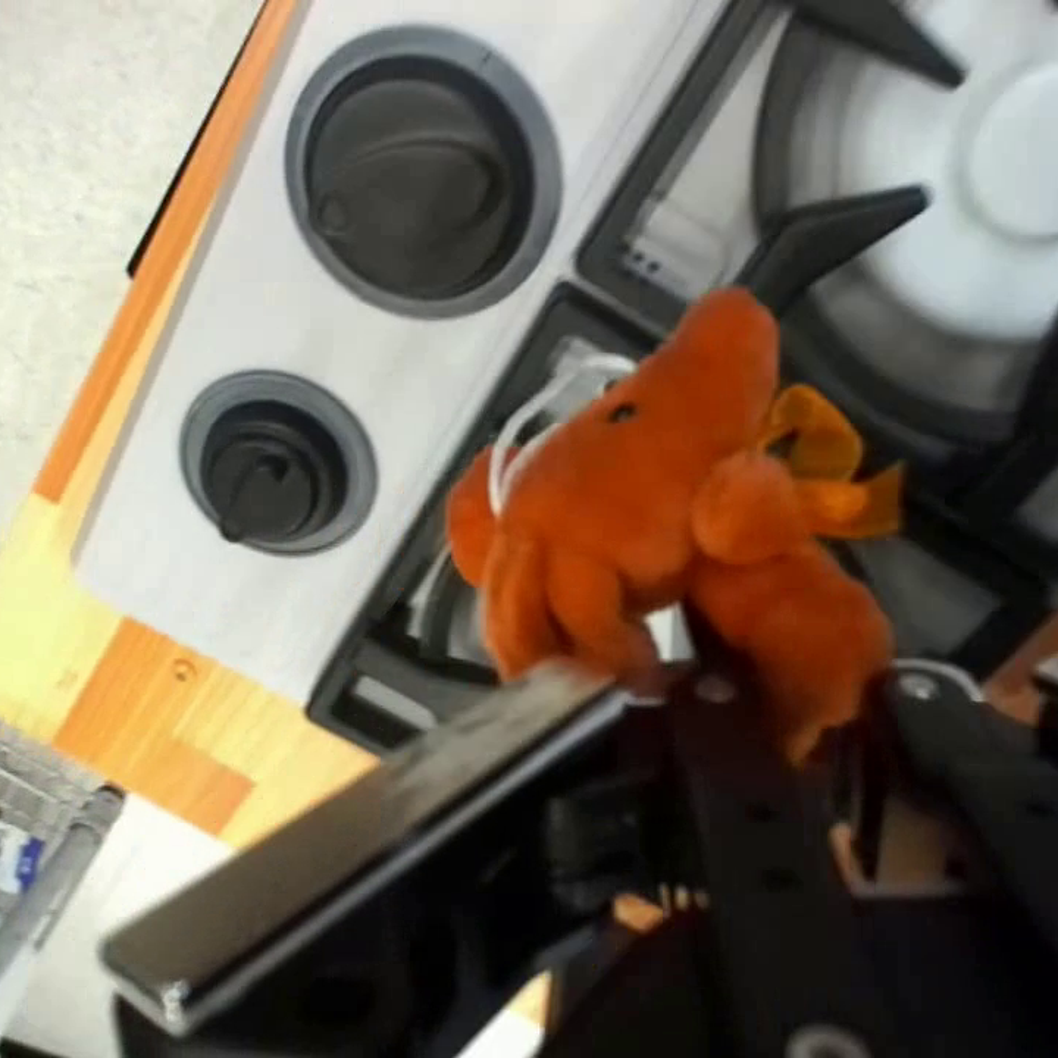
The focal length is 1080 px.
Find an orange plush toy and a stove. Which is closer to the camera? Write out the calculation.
Orange plush toy: pixel (654, 516), depth ≈ 13.2 cm
Stove: pixel (451, 122), depth ≈ 21.9 cm
Comparison: 13.2 < 21.9
Closer: orange plush toy
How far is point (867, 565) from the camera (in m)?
0.248
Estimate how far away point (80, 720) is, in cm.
32.8
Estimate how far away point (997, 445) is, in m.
0.225
